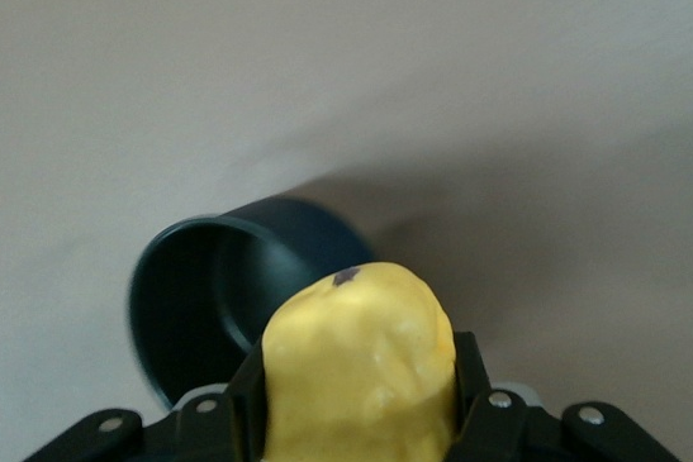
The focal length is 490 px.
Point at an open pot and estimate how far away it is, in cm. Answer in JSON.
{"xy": [219, 295], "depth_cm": 39.5}
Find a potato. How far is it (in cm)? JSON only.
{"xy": [359, 376], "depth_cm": 13.0}
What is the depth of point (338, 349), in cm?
13.4
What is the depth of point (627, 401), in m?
0.314
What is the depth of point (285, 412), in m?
0.130
